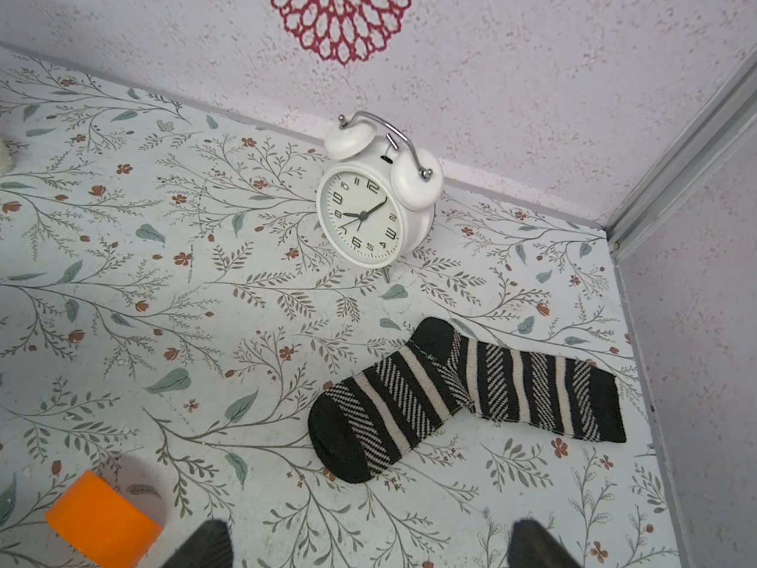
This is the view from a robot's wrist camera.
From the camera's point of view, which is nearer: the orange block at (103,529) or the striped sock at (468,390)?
The orange block is closer to the camera.
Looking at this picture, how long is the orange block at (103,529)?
6.1 centimeters.
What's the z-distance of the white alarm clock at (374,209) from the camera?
The depth is 37.2 centimeters.
